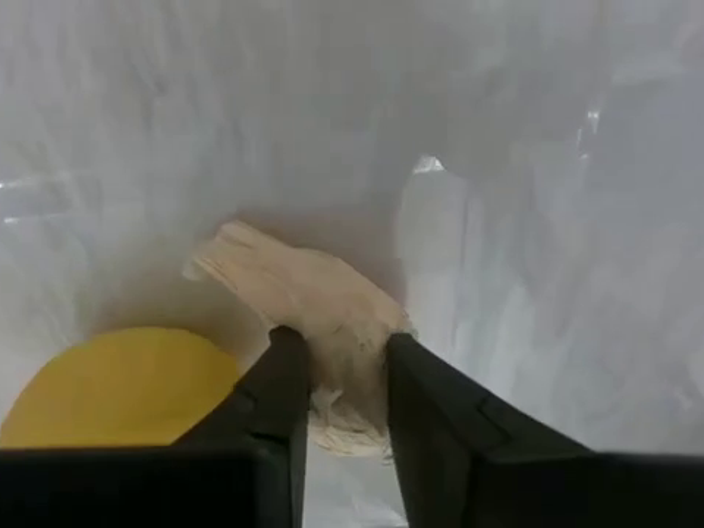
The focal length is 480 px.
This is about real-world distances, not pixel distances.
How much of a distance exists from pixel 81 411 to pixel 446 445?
84 millimetres

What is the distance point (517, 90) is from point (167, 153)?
0.073 meters

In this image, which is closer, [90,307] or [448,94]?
[448,94]

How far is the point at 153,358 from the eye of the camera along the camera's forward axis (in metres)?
0.115

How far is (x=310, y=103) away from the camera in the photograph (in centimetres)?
9.6

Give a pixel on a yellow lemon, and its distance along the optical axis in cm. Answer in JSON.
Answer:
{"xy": [116, 389], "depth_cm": 10.8}

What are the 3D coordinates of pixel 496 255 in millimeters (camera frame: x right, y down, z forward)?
(36, -2, 122)

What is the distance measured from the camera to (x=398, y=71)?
93 mm

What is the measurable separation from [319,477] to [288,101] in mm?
157

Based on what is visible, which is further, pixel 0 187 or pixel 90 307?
pixel 90 307

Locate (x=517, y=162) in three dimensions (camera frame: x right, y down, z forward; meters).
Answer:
(0.035, -0.022, 0.106)

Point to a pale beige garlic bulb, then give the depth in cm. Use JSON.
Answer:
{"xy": [299, 299], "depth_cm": 11.0}

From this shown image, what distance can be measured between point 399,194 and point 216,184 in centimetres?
4.2

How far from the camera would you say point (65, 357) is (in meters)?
0.118

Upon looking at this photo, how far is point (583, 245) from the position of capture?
0.121 meters

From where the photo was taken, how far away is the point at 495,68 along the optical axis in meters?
0.093

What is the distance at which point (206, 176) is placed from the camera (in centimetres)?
10.5

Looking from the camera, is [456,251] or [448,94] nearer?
[448,94]

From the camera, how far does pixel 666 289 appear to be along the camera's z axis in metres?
0.131
